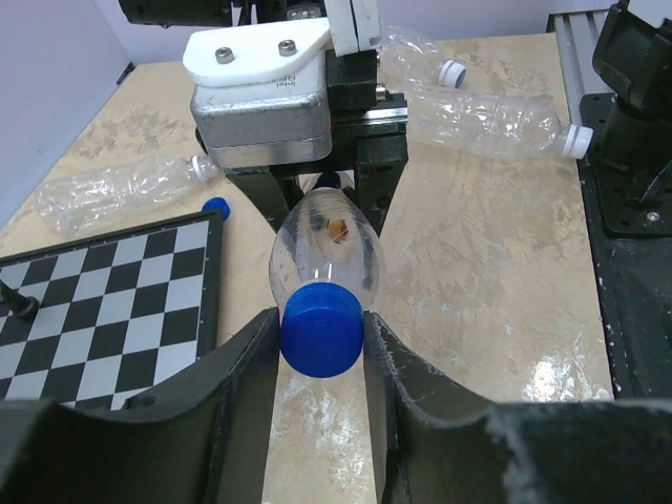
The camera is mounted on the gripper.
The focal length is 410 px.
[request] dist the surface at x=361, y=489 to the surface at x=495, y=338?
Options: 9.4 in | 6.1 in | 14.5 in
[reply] 6.1 in
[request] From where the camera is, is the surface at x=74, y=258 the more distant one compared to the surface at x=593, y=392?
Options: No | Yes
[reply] Yes
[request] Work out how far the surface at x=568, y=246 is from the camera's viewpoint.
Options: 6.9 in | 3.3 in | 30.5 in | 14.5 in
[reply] 14.5 in
